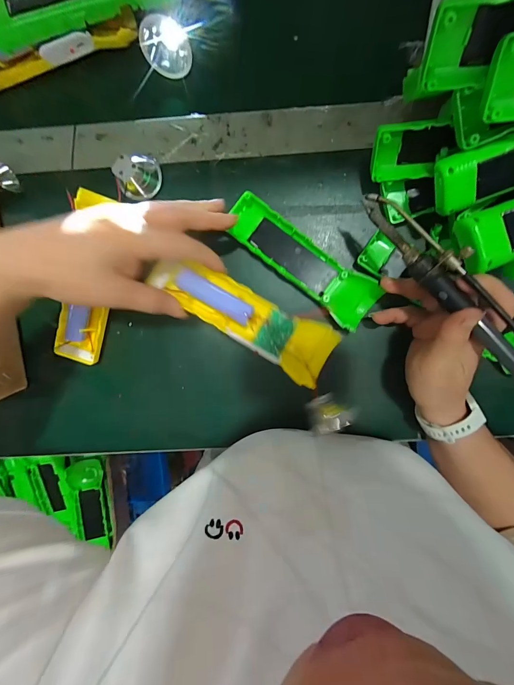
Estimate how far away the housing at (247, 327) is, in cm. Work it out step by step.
Edges: (153, 267), (326, 362)
Physical span ≈ 16.6 cm
Span in pixels = √((326 - 153)² + (362 - 267)²) = 197 px
Focal length ≈ 300 px
Depth = focal length · physical span / span in pixels = 300 · 16.6 / 197 = 25.3 cm
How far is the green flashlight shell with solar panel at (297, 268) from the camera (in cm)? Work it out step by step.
Edges: (232, 206), (368, 313)
Physical span ≈ 16.9 cm
Span in pixels = √((368 - 232)² + (313 - 206)²) = 173 px
Depth = focal length · physical span / span in pixels = 300 · 16.9 / 173 = 29.3 cm
